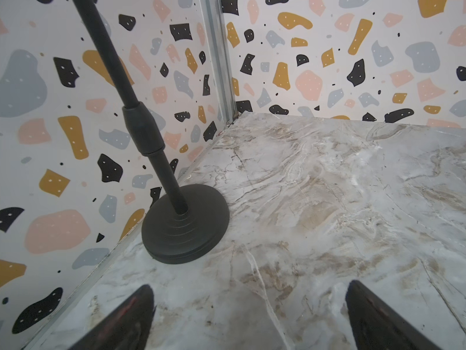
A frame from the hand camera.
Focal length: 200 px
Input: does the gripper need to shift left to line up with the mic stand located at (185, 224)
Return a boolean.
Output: true
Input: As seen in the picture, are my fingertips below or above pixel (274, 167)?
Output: below
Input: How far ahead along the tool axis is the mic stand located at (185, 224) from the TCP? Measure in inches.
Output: 5.2 in
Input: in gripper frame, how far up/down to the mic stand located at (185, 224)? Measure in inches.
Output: 2.6 in down
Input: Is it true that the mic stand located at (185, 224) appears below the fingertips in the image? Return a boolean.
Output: false
